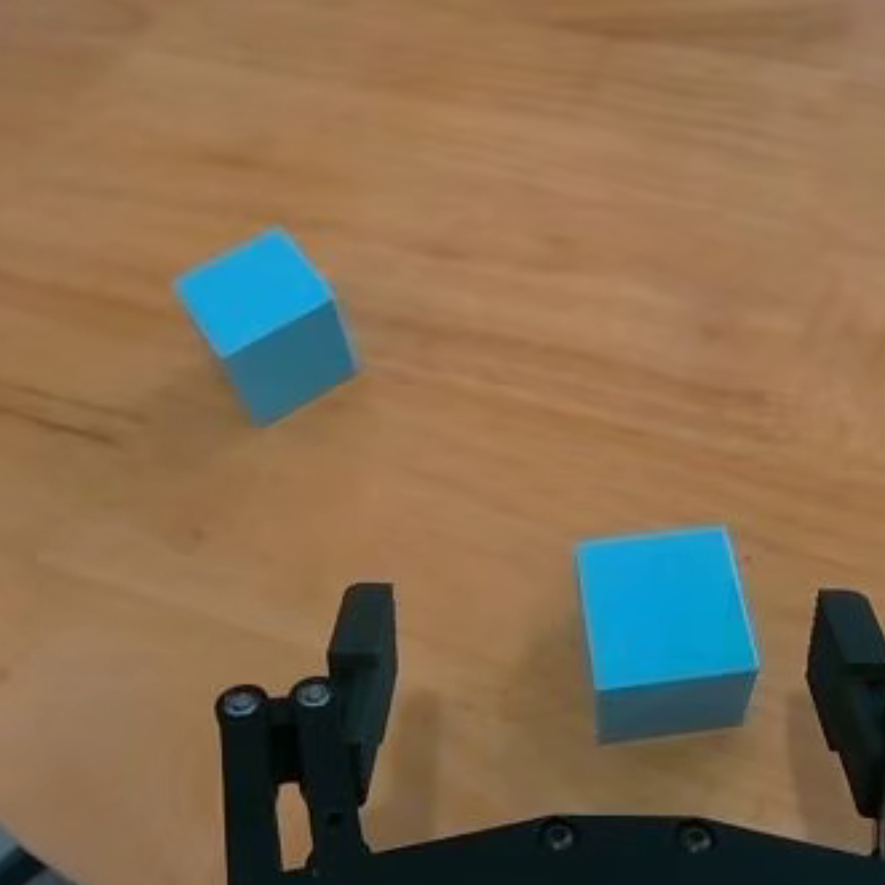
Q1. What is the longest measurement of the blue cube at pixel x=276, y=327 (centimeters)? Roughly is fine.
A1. 4cm.

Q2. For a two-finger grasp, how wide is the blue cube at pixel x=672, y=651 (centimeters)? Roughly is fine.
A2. 3cm.

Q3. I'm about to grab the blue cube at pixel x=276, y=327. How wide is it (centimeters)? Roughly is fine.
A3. 3cm.

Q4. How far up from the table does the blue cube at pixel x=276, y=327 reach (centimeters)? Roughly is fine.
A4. 3cm.

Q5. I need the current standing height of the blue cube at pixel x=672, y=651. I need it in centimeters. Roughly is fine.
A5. 3cm.

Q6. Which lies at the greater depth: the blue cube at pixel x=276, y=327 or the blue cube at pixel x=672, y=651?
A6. The blue cube at pixel x=276, y=327.

